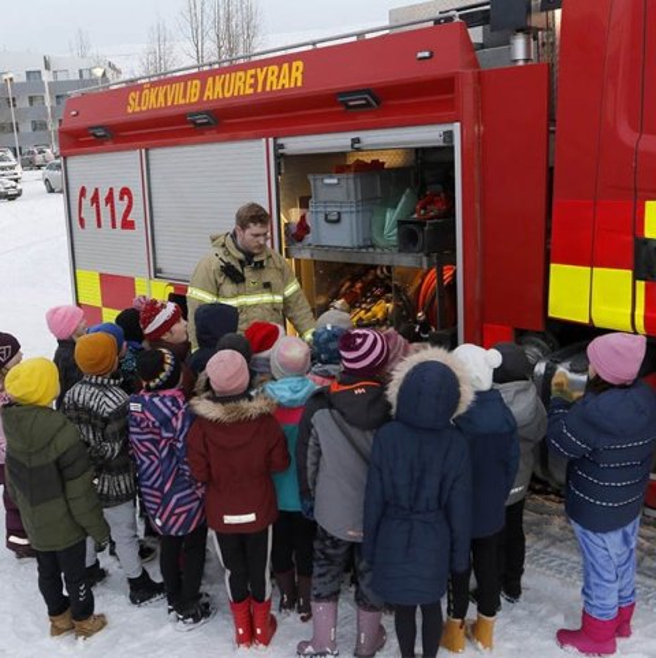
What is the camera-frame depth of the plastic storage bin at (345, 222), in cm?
432.0
